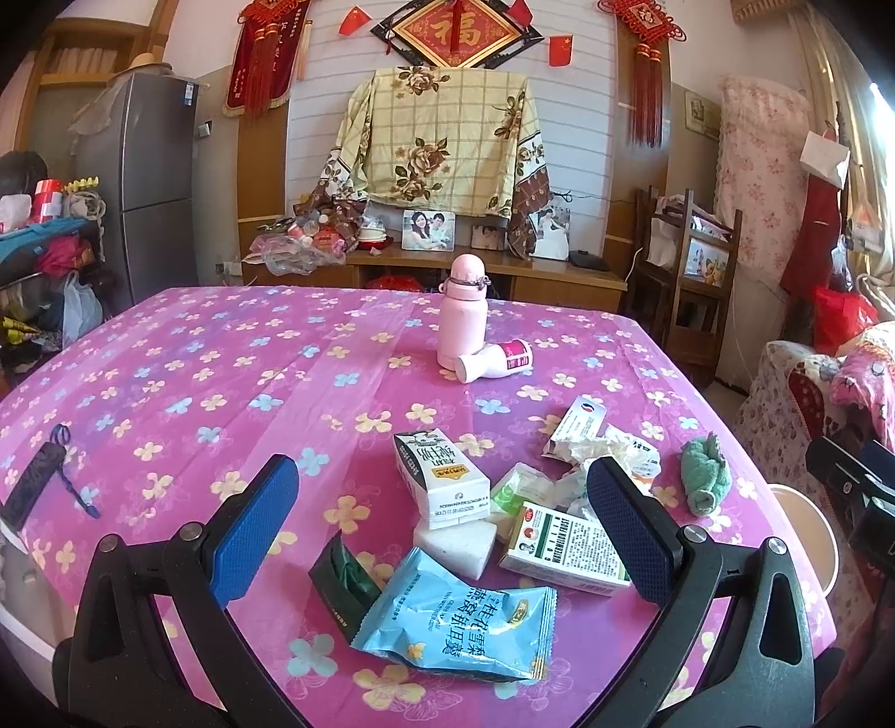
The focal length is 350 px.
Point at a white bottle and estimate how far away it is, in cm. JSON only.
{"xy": [508, 357], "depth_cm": 48.3}
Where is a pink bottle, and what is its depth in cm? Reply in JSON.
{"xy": [464, 307], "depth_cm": 47.0}
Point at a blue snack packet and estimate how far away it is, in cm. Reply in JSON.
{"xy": [430, 620], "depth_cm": 16.7}
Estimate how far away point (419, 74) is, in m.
1.20
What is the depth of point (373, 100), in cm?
126.7
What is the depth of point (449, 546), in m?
0.22
